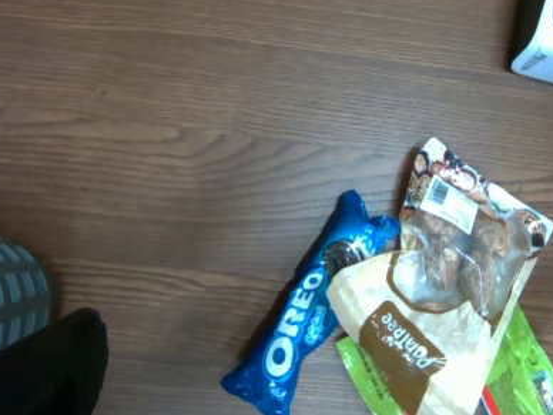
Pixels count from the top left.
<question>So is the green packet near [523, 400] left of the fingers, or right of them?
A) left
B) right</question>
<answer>B) right</answer>
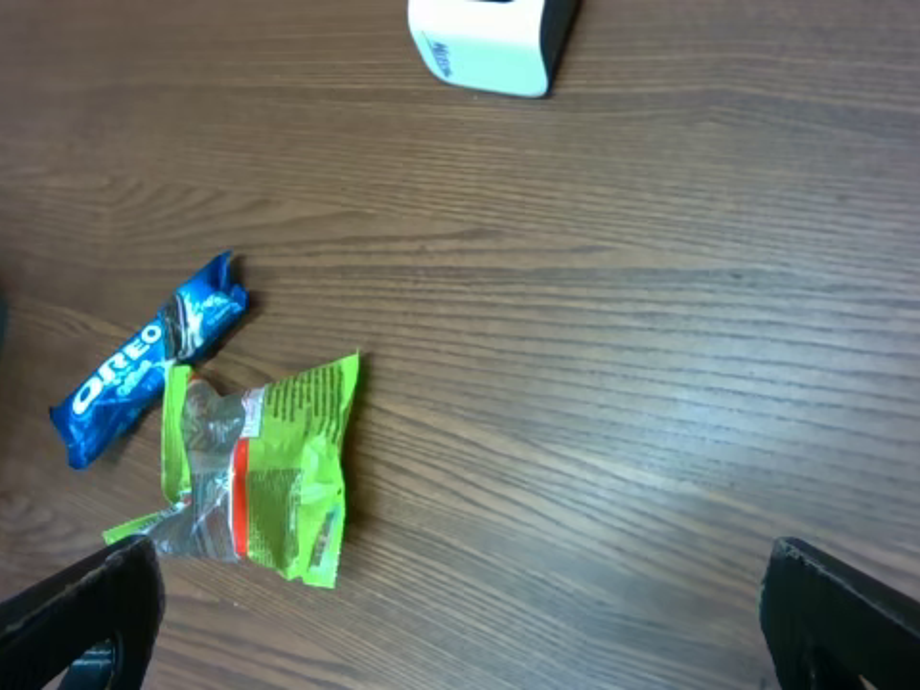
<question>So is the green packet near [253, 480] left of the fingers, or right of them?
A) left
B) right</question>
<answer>A) left</answer>
